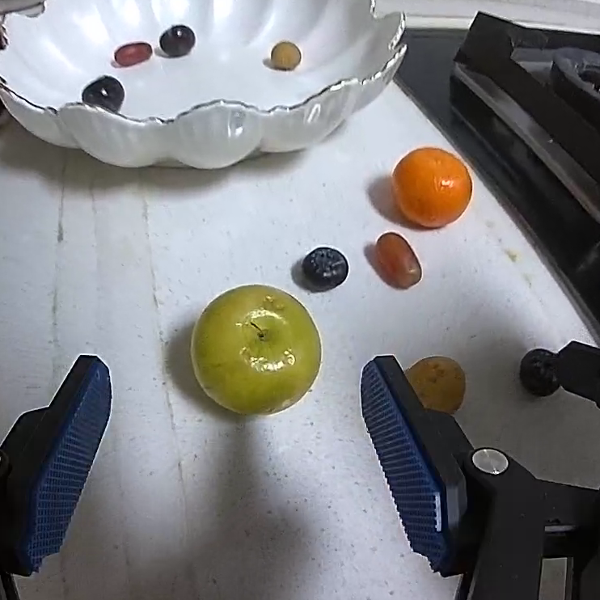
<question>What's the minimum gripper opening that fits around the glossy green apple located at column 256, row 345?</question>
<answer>4.6 cm</answer>
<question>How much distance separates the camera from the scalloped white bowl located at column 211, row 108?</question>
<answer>21.2 cm</answer>
